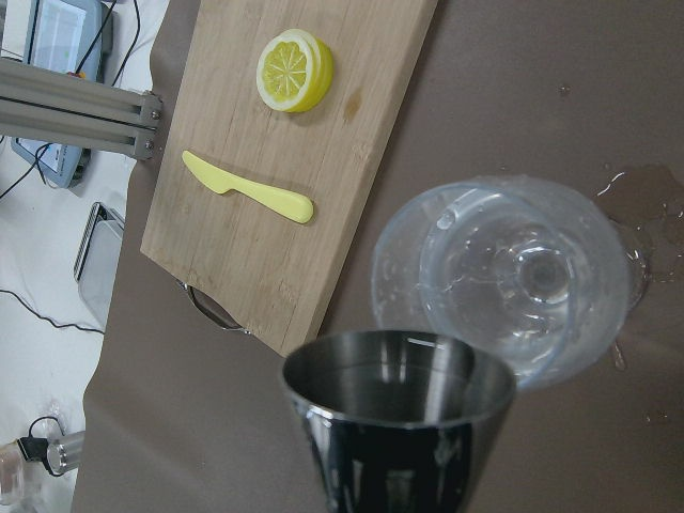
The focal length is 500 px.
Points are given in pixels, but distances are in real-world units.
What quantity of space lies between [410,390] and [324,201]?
0.235 metres

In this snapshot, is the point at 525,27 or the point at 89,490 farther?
the point at 89,490

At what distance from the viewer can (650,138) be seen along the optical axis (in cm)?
28.2

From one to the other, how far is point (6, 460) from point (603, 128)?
1109 millimetres

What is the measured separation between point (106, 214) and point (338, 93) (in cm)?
51.3

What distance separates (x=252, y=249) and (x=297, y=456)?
0.617 ft

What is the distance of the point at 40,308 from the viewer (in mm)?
936

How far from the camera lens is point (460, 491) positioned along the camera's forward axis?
0.443 ft

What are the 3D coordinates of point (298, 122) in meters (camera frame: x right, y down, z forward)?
(-0.036, -0.112, 0.406)

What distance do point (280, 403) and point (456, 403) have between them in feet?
1.002

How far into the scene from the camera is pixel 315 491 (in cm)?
43.1

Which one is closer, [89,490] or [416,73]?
[416,73]

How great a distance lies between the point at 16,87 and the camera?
0.417 metres

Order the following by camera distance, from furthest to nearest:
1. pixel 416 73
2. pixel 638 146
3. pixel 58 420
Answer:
pixel 58 420 > pixel 416 73 > pixel 638 146

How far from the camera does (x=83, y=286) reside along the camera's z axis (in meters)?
0.771

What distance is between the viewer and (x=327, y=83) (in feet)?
1.257

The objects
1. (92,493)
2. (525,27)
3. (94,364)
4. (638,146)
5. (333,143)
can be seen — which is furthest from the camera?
(94,364)

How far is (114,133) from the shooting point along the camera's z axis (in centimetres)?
49.8

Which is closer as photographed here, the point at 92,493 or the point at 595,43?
the point at 595,43

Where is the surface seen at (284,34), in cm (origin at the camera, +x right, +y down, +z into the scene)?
(-4.5, -17.5, 38.7)

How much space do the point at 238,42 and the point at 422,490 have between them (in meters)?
0.419

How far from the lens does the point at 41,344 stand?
93.8 cm

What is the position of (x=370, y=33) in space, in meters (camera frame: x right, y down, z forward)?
(0.020, -0.166, 0.366)
